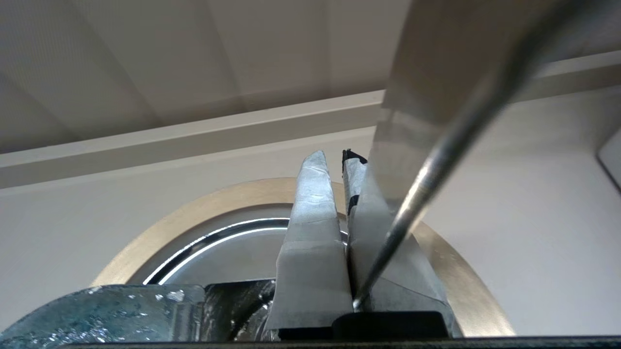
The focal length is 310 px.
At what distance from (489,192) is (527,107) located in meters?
0.101

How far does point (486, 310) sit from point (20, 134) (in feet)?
1.227

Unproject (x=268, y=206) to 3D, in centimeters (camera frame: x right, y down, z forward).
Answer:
(-3.3, 2.3, 23.4)

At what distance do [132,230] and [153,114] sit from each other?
9.6 centimetres

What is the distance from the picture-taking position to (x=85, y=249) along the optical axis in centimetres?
23.5

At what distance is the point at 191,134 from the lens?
0.825ft

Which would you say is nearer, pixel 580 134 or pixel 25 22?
pixel 25 22

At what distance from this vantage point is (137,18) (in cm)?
18.9

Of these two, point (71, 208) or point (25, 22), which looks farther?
point (71, 208)

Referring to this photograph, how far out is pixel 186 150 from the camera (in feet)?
0.861

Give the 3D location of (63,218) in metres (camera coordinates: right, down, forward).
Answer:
(-0.198, 0.034, 0.247)

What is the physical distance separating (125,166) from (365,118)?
0.207 metres

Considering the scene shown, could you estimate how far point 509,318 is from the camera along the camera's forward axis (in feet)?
0.639

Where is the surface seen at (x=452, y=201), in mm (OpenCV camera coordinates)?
(106, 20, 236)

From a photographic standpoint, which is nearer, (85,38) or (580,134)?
(85,38)

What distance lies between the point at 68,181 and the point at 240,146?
0.149 metres

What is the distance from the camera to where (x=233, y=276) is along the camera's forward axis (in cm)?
21.0

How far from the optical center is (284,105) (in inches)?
10.68

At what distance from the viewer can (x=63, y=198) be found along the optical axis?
0.839ft

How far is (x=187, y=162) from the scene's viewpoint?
0.266 meters

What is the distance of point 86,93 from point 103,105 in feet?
0.049
